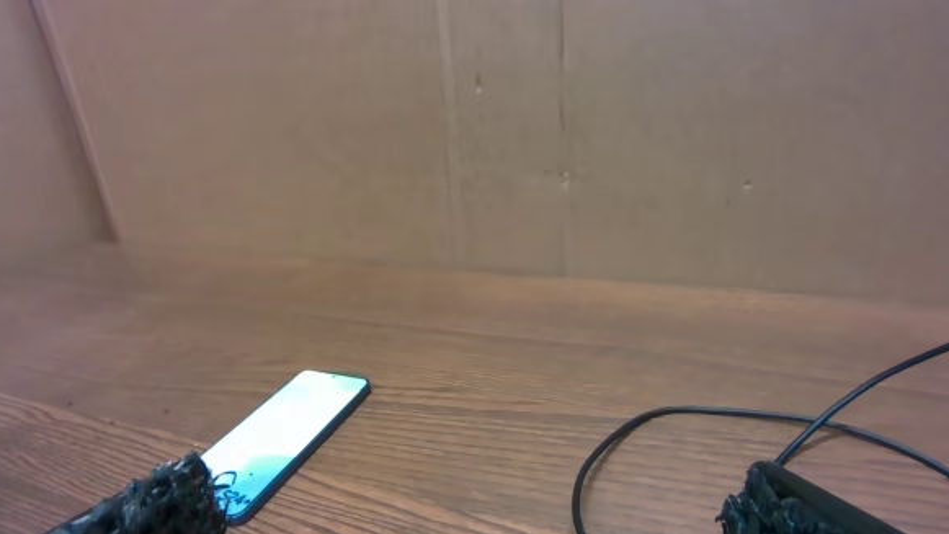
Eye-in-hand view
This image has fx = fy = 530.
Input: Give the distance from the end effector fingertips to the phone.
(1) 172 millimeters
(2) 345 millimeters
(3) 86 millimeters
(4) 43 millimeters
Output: 2
